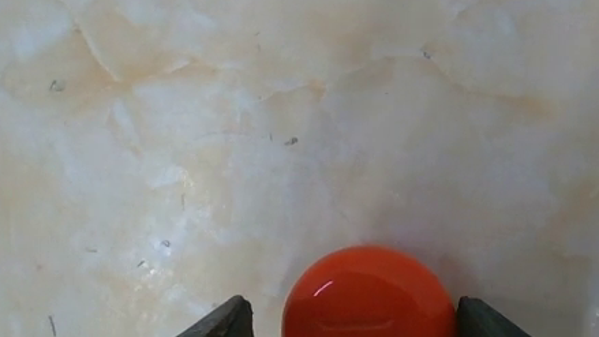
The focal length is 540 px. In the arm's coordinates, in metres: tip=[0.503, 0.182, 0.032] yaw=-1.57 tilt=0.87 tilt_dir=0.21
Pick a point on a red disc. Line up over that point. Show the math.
Red disc: pixel (367, 322)
Where the gripper would land: (358, 307)
Error right in the picture ≈ 0.005 m
Error up in the picture ≈ -0.002 m
Picture right, in the arm's axes = (cos(yaw), sin(yaw)) = (cos(-1.57), sin(-1.57)) = (0.001, -1.000)
Picture up, in the arm's axes = (-sin(yaw), cos(yaw)) = (1.000, 0.001)
Move = error right × picture right + error up × picture up = 0.005 × (0.001, -1.000) + (-0.002) × (1.000, 0.001) = (-0.002, -0.005) m
New position = tip + move = (0.503, 0.182) + (-0.002, -0.005) = (0.501, 0.177) m
Length of the move = √((-0.002)² + (-0.005)²) = 0.005 m
Already lined up (within 0.02 m)? 0.005 < 0.02, so yes
